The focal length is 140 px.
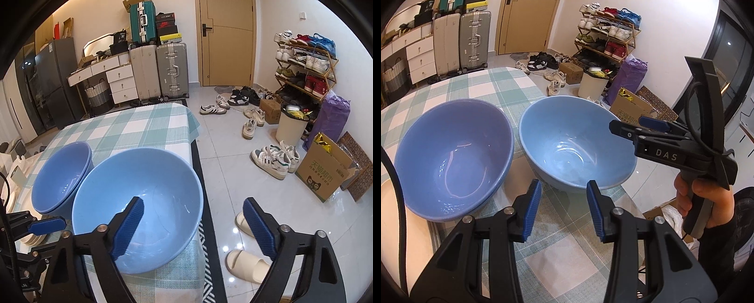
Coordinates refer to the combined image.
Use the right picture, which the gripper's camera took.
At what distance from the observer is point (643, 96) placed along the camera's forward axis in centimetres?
153.8

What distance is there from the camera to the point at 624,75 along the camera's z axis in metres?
1.348

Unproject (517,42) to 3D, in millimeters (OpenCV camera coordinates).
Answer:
(-873, -1953, 2091)

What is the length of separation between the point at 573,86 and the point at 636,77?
811 millimetres

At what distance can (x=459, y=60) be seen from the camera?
1.291m

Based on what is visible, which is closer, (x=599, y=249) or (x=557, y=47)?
(x=599, y=249)

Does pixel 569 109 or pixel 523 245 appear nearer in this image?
pixel 523 245

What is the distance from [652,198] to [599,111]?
114.8cm

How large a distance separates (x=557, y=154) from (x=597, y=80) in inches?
51.30

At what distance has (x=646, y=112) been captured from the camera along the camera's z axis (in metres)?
1.084

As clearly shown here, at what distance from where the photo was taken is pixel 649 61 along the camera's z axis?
51.63 inches

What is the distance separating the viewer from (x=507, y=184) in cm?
25.4

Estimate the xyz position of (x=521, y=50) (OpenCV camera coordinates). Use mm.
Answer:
(-834, -1893, 2266)

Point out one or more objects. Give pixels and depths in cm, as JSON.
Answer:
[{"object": "checked cloth", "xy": [525, 247], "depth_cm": 19.5}]

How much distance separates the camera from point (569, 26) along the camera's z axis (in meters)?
1.871

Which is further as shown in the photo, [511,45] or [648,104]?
[511,45]

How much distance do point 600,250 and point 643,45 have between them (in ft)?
6.610

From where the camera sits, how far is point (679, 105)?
51.01 inches
